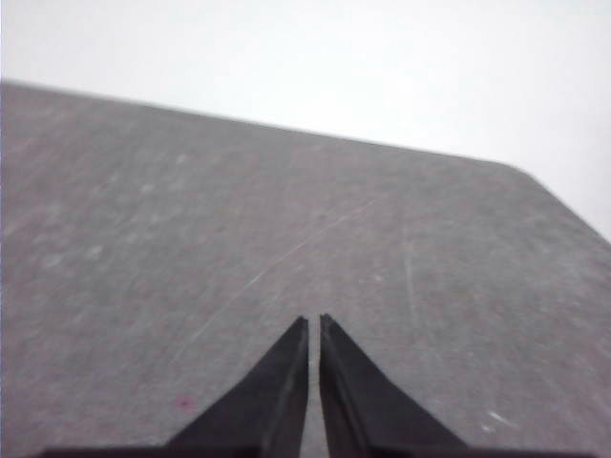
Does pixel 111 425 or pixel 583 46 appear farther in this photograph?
pixel 583 46

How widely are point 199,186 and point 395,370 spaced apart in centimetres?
29.2

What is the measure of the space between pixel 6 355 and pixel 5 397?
0.102 feet

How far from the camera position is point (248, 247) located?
1.280 feet

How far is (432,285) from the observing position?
1.285ft

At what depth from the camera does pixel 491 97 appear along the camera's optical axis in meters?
0.681

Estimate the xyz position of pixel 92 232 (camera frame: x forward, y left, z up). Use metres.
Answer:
(0.366, 0.187, -0.004)

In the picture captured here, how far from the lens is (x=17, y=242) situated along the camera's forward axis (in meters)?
0.337

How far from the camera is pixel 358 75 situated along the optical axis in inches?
26.06

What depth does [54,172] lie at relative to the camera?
1.455 feet

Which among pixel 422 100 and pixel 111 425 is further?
pixel 422 100

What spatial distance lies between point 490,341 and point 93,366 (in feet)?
0.918

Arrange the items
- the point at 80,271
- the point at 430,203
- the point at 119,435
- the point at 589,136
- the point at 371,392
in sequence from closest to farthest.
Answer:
the point at 371,392
the point at 119,435
the point at 80,271
the point at 430,203
the point at 589,136

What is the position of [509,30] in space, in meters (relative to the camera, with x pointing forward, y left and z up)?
(0.631, -0.284, 0.288)

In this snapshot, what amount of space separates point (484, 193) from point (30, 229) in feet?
1.789

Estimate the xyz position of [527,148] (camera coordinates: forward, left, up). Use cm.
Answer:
(72.4, -35.6, 13.3)

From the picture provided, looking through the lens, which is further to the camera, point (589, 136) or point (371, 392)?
point (589, 136)

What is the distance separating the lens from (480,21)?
0.625 metres

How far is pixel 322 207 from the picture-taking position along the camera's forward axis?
0.487 m

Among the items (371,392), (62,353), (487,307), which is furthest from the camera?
(487,307)

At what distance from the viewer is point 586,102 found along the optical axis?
685 mm

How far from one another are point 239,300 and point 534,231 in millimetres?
392

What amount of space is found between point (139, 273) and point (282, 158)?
11.84 inches
